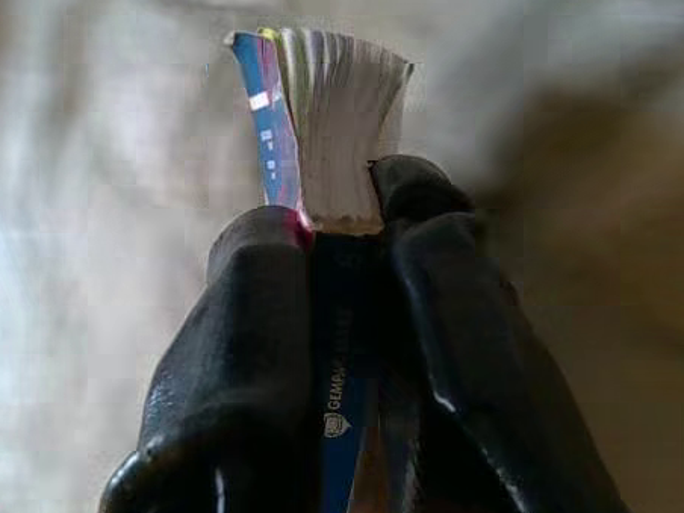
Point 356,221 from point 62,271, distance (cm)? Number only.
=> 45.6
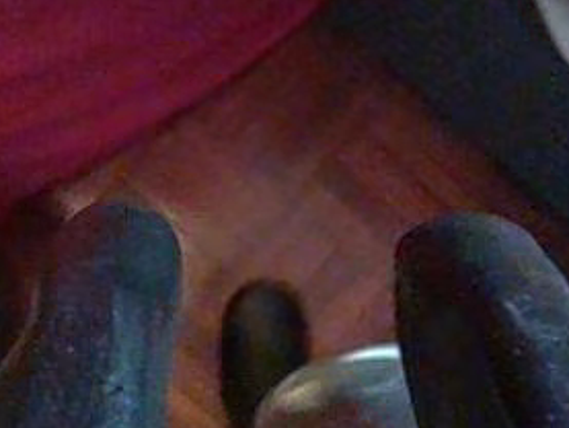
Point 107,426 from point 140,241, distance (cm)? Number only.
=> 3.1
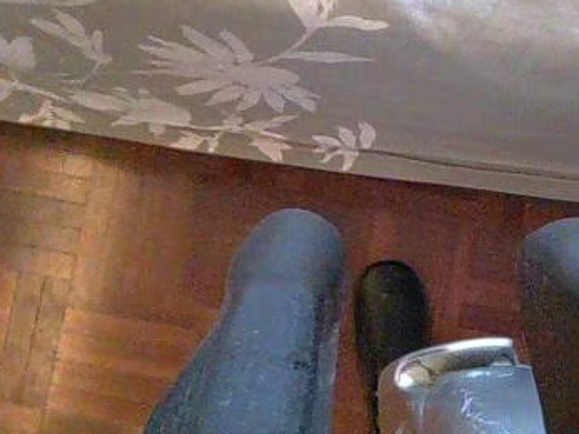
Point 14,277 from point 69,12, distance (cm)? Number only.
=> 45.9
